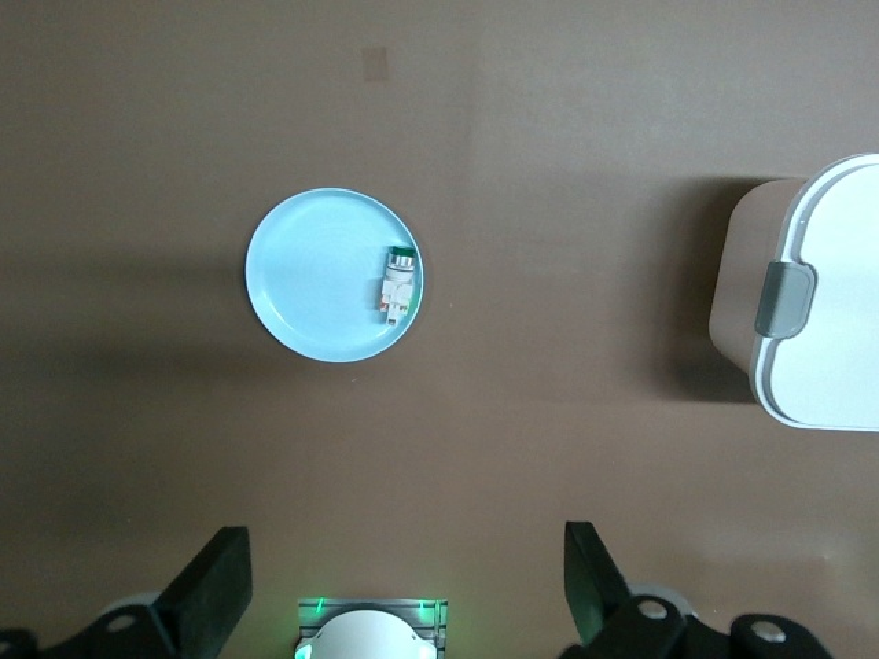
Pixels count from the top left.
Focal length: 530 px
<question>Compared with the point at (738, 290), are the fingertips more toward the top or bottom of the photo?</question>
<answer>The fingertips are closer to the bottom edge than the point at (738, 290).</answer>
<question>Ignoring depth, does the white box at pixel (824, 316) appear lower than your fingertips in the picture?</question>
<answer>No.</answer>
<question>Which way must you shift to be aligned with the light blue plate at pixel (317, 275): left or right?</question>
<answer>Left!</answer>
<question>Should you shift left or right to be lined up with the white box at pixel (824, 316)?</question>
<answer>Right, that's it.</answer>
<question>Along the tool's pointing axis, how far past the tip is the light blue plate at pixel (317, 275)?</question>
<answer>Around 41.4cm forward.</answer>
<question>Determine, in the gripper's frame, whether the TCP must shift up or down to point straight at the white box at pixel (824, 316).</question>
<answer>It's up in the gripper's frame.</answer>
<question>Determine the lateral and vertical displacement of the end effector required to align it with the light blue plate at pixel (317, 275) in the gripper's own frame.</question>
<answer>The gripper should go 12.5cm left and 9.0cm up.</answer>
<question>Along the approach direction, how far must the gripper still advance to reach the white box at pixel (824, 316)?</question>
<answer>The white box at pixel (824, 316) is 28.6cm ahead.</answer>
